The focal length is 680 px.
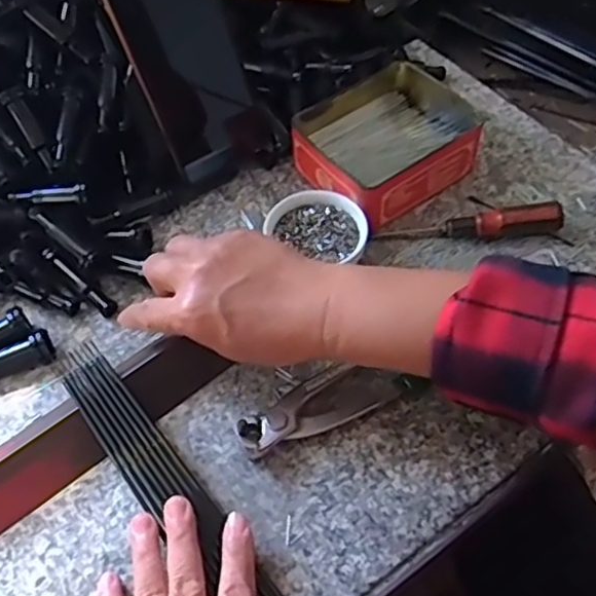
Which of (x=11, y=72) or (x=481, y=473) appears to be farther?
(x=11, y=72)

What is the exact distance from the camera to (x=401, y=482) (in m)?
0.404

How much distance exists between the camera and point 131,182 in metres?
0.540

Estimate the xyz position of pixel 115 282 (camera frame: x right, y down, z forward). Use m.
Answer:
(-0.134, -0.012, 0.496)

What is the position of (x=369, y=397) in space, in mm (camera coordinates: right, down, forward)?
(46, 63, 434)

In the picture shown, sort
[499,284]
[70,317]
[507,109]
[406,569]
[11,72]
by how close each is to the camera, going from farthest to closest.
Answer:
[507,109], [11,72], [70,317], [406,569], [499,284]

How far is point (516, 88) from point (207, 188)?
12.62 inches

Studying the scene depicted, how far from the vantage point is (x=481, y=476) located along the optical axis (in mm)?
404

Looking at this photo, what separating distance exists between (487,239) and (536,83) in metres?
0.224

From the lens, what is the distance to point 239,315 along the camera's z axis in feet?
1.234

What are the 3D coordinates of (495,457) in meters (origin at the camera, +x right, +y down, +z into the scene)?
(0.119, 0.096, 0.410)

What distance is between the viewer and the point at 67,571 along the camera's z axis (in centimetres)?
38.4

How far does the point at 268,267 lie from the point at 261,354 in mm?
50

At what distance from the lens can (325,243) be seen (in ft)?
1.600

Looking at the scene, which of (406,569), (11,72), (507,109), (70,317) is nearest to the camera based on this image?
(406,569)

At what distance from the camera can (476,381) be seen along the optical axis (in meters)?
0.345

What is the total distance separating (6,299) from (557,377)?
1.235ft

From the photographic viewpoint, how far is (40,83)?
518 millimetres

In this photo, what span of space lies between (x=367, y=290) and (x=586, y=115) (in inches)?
14.41

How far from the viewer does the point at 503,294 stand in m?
0.336

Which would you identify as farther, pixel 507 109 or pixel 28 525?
pixel 507 109

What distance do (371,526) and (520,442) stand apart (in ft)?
0.348

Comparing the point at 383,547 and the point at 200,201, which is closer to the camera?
the point at 383,547
